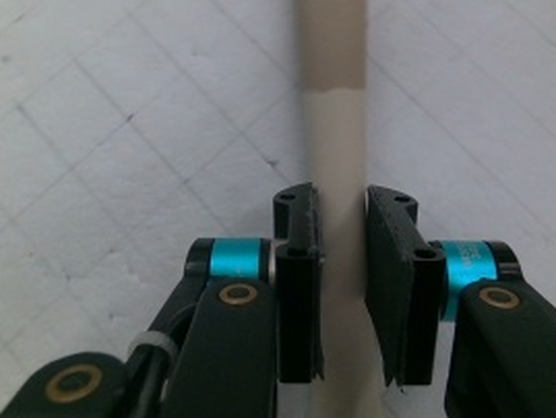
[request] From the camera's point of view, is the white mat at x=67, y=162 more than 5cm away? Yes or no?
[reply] yes
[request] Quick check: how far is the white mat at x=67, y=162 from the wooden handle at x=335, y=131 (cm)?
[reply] 7.1
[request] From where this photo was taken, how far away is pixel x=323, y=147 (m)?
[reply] 0.097
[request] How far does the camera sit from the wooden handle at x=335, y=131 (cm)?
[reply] 9.9
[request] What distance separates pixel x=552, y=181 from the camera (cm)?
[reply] 11.0
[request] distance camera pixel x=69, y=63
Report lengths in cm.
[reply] 12.3
